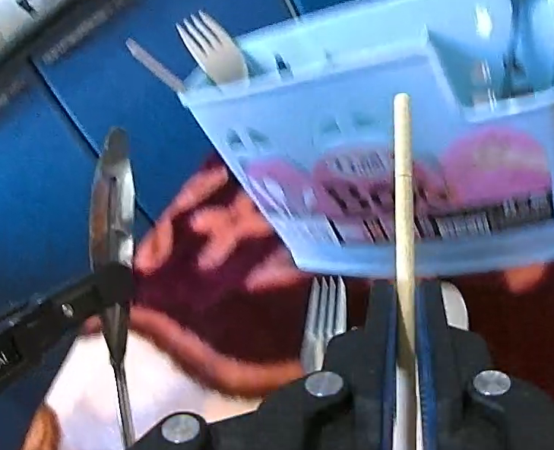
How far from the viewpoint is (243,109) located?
22.5cm

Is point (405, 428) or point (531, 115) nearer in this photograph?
point (405, 428)

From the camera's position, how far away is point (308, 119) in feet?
0.688

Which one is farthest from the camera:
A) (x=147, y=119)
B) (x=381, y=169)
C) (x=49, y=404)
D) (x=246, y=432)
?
(x=147, y=119)

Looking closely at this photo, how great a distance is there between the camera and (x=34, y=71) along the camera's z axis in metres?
0.589

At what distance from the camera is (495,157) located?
186mm

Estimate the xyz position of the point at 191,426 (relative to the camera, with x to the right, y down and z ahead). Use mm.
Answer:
(-17, 35, 77)

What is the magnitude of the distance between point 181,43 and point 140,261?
0.377 m

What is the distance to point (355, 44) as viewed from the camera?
238 millimetres

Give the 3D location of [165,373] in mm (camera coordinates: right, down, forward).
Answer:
(-80, 100, 301)

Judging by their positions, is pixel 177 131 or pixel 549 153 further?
pixel 177 131

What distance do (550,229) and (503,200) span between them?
0.114 feet

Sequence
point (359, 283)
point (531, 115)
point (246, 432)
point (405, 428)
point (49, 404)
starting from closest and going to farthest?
point (246, 432) → point (405, 428) → point (531, 115) → point (359, 283) → point (49, 404)

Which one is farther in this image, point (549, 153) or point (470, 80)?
point (470, 80)

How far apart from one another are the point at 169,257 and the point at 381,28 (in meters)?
0.267

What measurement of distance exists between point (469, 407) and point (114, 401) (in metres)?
0.294

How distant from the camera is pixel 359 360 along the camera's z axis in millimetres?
93

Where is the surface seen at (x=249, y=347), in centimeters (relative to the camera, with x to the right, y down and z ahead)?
(-1.9, 7.5, 28.3)

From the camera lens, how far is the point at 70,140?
65.6 cm

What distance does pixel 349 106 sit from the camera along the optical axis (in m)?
0.194

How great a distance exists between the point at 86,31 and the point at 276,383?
1.832ft

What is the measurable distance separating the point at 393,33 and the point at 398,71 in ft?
0.219

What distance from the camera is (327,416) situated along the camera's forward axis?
0.078m
